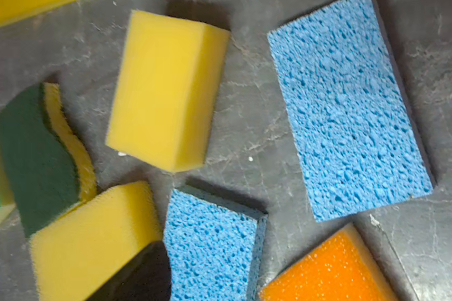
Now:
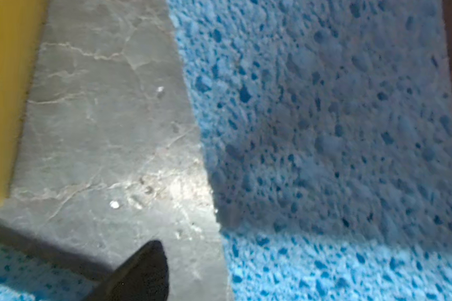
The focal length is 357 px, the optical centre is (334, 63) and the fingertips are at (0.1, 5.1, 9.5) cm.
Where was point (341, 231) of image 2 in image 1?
[352, 142]
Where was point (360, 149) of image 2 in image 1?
[355, 98]
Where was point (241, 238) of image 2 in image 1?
[306, 154]
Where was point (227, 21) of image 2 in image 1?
[293, 52]
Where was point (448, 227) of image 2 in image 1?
[402, 131]
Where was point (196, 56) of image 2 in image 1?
[282, 69]
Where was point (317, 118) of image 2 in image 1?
[334, 87]
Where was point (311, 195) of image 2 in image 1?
[336, 126]
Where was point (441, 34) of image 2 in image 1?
[380, 37]
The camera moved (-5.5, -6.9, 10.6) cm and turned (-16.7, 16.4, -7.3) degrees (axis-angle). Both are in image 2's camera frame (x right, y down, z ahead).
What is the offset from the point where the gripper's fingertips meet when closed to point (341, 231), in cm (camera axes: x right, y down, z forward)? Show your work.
Same point in image 1: (352, 142)
Lens distortion: small
Without the rotation = (352, 142) rotated by (16.7, -16.4, 7.3) degrees = (245, 32)
Disparity in y = 32 − 231 = -199 px
Pixels from centre = 32 − 63 = -31 px
Depth = (focal length × move down − pixels from centre × move ahead) ÷ disparity = (357 × (-6.9) − (-31) × 10.6) ÷ (-199) = (-2463.3 − (-328.6)) ÷ (-199) = -2134.7 ÷ (-199) = 10.7 cm
Right of the camera ≈ 0.2 cm
Down from the camera ≈ 4.7 cm
From the fingertips = (right, down, depth) − fingertips = (0.2, 4.7, 10.7) − (0.1, 5.1, 9.5) = (0.1, -0.4, 1.2) cm
Would closing now pinch that exact spot? maybe
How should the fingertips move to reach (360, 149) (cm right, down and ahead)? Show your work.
Same point in image 1: (355, 98)
Lens distortion: small
Without the rotation = (355, 98) rotated by (16.7, -16.4, 7.3) degrees = (252, -12)
Disparity in y = -12 − 149 = -161 px
Pixels from centre = -12 − 63 = -75 px
Depth = (focal length × move down − pixels from centre × move ahead) ÷ disparity = (357 × (-6.9) − (-75) × 10.6) ÷ (-161) = (-2463.3 − (-795)) ÷ (-161) = -1668.3 ÷ (-161) = 10.4 cm
Right of the camera ≈ 0.8 cm
Down from the camera ≈ 2.3 cm
From the fingertips = (right, down, depth) − fingertips = (0.8, 2.3, 10.4) − (0.1, 5.1, 9.5) = (0.7, -2.8, 0.9) cm
Would closing now pinch that exact spot? no
